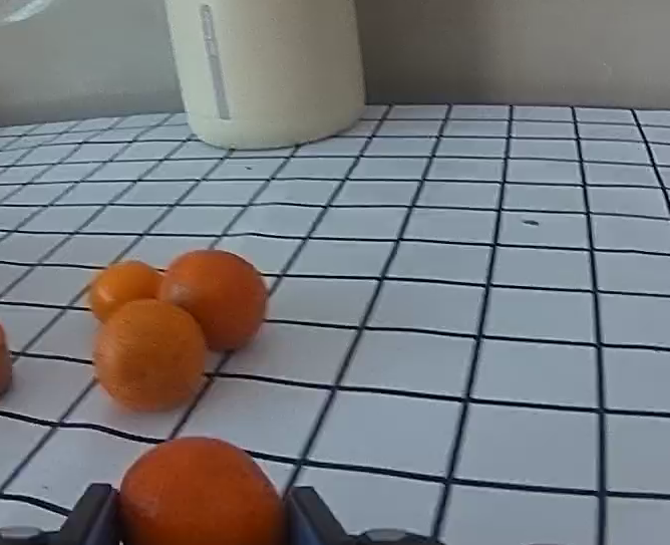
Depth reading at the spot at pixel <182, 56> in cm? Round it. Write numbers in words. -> fifty centimetres
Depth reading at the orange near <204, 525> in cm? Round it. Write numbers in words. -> twelve centimetres
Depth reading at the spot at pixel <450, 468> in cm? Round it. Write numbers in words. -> twenty-two centimetres
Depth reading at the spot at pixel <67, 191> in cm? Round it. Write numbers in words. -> forty-eight centimetres
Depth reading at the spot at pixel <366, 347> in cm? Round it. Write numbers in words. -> twenty-nine centimetres
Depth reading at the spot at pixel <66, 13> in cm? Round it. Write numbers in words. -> sixty-four centimetres
